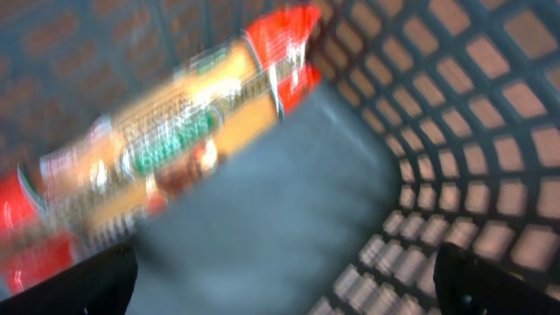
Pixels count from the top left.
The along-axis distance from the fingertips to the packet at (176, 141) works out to 12.5 centimetres.
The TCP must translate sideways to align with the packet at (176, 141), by 7.8 centimetres to the left.
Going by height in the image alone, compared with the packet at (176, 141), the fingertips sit lower.
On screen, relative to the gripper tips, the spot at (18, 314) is lower.
